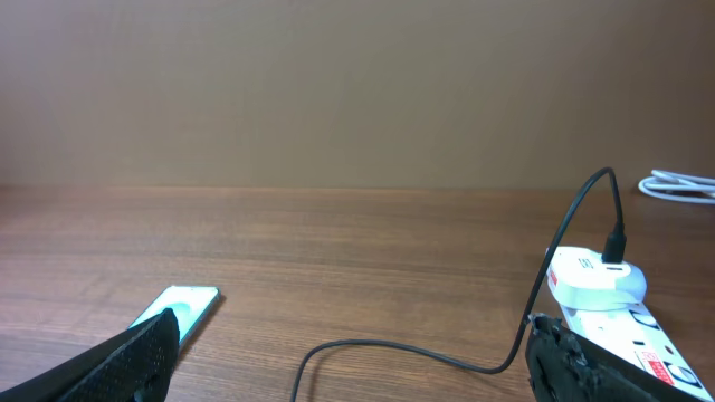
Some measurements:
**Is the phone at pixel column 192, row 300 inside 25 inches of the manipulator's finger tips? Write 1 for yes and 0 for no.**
1

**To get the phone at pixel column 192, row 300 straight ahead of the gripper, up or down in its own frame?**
down

